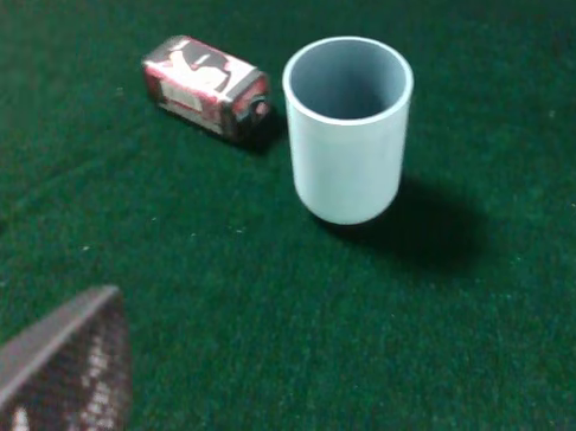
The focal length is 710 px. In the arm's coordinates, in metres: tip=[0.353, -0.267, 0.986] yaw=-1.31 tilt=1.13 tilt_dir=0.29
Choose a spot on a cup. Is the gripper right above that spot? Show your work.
Cup: pixel (349, 84)
Going straight down, the gripper lands: below the picture
Error right in the picture ≈ -0.031 m
Error up in the picture ≈ 0.269 m
Picture right, in the arm's axes = (cos(yaw), sin(yaw)) = (cos(-1.31), sin(-1.31)) = (0.258, -0.966)
Picture up, in the arm's axes = (-sin(yaw), cos(yaw)) = (0.966, 0.258)
Move = error right × picture right + error up × picture up = -0.031 × (0.258, -0.966) + 0.269 × (0.966, 0.258) = (0.252, 0.099) m
Goal = tip + move = (0.353, -0.267) + (0.252, 0.099) = (0.605, -0.168) m
Distance to move = √(0.252² + 0.099²) = 0.271 m
Lined up (within 0.02 m)? 0.271 ≥ 0.02, so no
